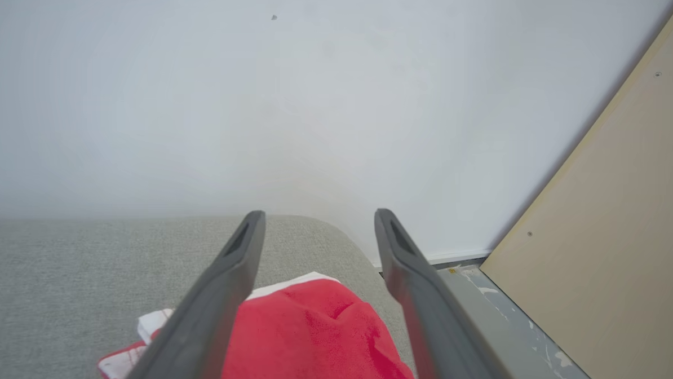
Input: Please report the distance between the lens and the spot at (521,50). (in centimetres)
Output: The depth is 51 centimeters.
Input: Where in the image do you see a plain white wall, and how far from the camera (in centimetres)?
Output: (249,98), 38 centimeters
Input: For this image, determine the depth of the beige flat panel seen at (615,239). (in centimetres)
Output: Close to 66 centimeters.
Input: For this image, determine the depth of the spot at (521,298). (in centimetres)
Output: Close to 84 centimeters.
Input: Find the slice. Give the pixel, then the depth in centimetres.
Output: I can't tell, because I don't see any slice.
